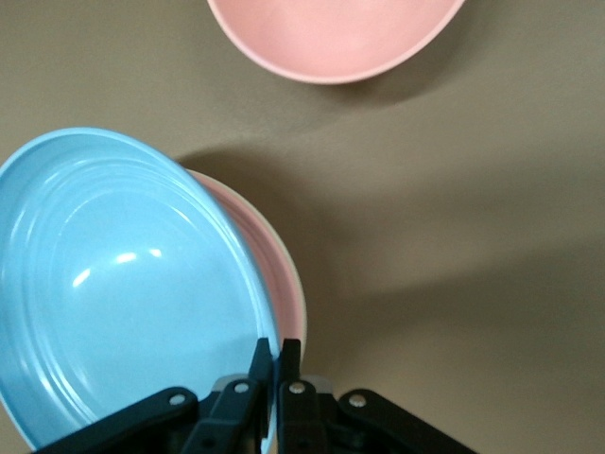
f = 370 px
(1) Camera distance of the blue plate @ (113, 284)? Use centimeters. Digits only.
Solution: 18.0
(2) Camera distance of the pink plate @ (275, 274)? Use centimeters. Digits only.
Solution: 24.4
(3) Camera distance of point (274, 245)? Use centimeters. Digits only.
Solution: 23.9
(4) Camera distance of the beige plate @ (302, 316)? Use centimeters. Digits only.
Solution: 24.4
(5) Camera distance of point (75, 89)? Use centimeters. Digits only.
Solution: 26.4
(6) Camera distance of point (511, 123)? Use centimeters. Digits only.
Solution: 21.3
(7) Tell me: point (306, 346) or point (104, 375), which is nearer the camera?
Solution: point (104, 375)
